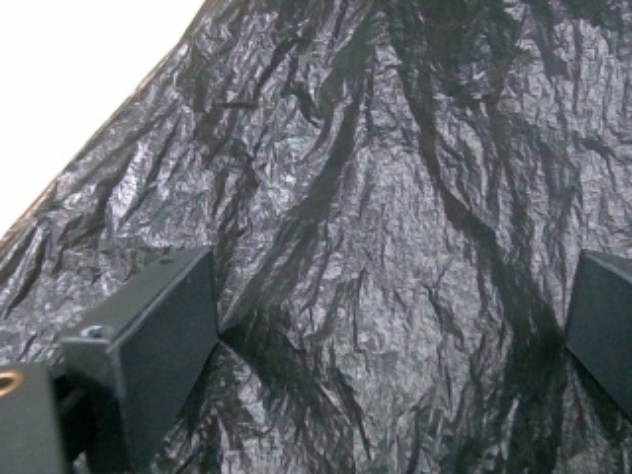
1. Depth reading at the spot at (x=382, y=273)? Tell me briefly.
4.6 inches or so.
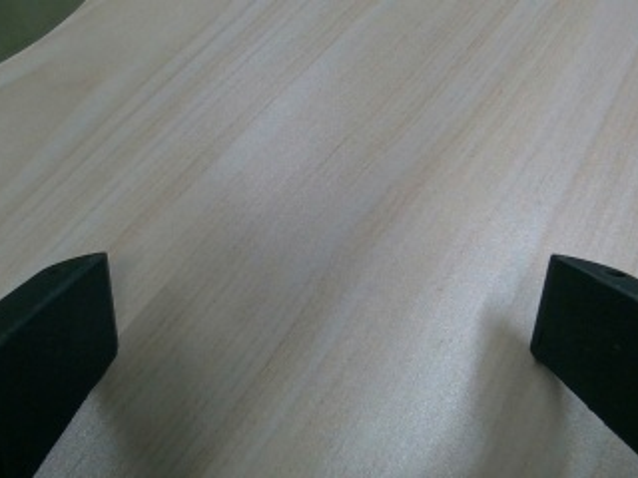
2. Depth reading at the spot at (x=284, y=431)? Tell me briefly.
3.5 inches or so.
